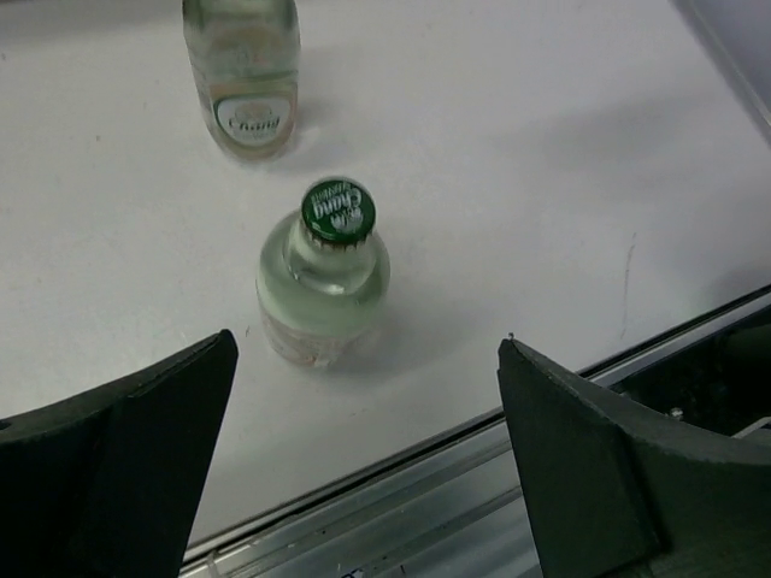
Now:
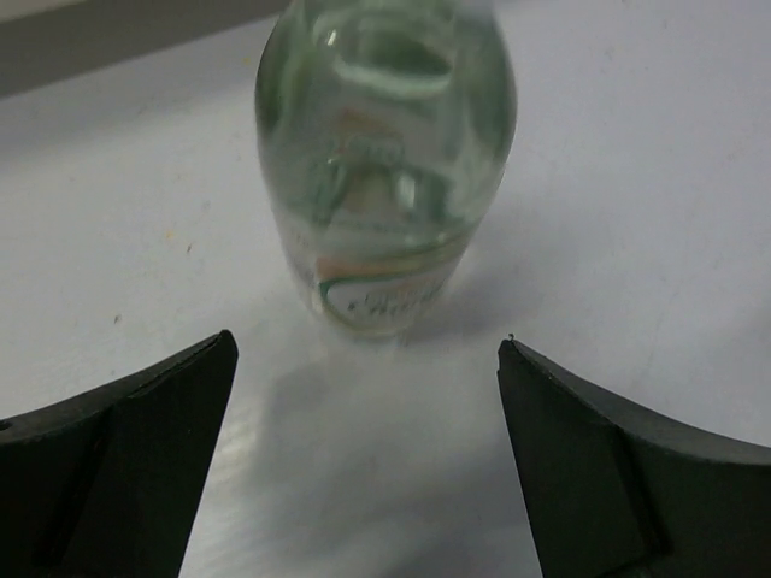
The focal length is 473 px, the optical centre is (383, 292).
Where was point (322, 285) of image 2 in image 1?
[213, 108]
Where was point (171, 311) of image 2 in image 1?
[130, 138]
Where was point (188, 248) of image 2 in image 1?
[143, 106]
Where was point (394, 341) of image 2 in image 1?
[262, 169]
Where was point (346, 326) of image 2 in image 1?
[230, 148]
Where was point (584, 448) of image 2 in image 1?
on the gripper
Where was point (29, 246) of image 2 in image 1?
[41, 92]
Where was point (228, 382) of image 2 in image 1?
on the gripper
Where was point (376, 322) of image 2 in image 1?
[245, 142]
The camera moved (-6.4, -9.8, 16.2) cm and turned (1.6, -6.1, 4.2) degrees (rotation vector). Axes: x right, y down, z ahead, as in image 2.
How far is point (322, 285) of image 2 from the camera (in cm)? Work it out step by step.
In image 1: (213, 108)
Lens distortion: small
With the camera's turn undone = (213, 108) rotated by (-1.6, 6.1, -4.2) degrees = (257, 139)
Shift in y = 139 − 285 = -146 px
Pixels from centre = 139 − 292 = -153 px
Depth = (focal length × move down − pixels from centre × move ahead) / shift = (473 × (-9.8) − (-153) × 16.2) / (-146) = (-4635.4 − (-2478.6)) / (-146) = -2156.8 / (-146) = 14.8 cm
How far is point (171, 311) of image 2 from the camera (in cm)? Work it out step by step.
In image 1: (130, 138)
Lens distortion: small
With the camera's turn undone = (130, 138) rotated by (-1.6, 6.1, -4.2) degrees = (184, 176)
Shift in y = 176 − 311 = -135 px
Pixels from centre = 176 − 292 = -116 px
Depth = (focal length × move down − pixels from centre × move ahead) / shift = (473 × (-9.8) − (-116) × 16.2) / (-135) = (-4635.4 − (-1879.2)) / (-135) = -2756.2 / (-135) = 20.4 cm
